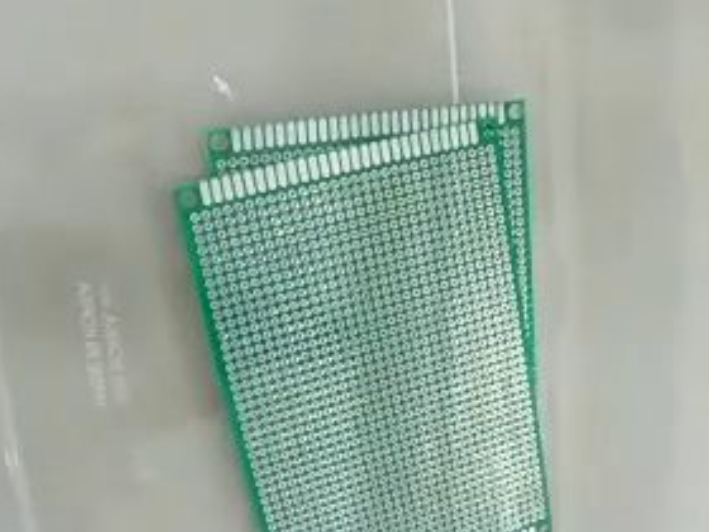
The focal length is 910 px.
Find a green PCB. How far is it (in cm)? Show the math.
Pixel: (355, 264)
Edges: (225, 394), (525, 321)
Size in pixels = √((525 − 225)² + (394 − 321)²) = 309 px
True size ≈ 8.0 cm
Depth = focal length × true size ÷ size in pixels = 910 × 8.0 ÷ 309 = 23.6 cm
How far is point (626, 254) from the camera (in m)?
0.250
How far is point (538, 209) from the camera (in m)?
0.235
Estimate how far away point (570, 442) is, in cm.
25.6
